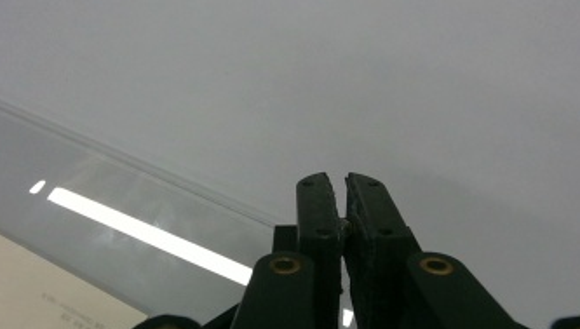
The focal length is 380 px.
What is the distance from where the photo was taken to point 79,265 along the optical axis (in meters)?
0.152

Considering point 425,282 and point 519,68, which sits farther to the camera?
point 519,68

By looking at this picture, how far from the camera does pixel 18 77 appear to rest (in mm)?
197

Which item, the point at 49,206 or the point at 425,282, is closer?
the point at 425,282

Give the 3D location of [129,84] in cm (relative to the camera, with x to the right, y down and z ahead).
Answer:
(-8.1, -4.0, 19.5)

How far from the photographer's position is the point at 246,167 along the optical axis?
0.173 metres

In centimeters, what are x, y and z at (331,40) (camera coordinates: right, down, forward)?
(2.3, -6.8, 21.1)

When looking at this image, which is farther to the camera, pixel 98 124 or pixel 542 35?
pixel 542 35

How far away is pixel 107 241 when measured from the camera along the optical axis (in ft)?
0.515

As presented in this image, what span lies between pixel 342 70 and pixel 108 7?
138 mm

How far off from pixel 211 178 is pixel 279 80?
0.063 meters

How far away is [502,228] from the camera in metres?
0.160

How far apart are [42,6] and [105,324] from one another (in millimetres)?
184

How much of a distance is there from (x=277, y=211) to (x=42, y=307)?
0.097m

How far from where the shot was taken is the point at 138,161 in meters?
0.175

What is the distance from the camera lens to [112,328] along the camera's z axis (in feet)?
0.462

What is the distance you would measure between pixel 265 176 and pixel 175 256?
0.167ft

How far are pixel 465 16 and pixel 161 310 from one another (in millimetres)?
222

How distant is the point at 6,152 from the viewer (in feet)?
0.580

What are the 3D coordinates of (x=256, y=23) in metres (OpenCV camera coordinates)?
(-0.018, -0.079, 0.216)

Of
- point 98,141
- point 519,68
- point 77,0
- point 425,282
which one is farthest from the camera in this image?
point 77,0

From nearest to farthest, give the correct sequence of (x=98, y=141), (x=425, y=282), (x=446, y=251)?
1. (x=425, y=282)
2. (x=446, y=251)
3. (x=98, y=141)

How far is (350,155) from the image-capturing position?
0.177 meters
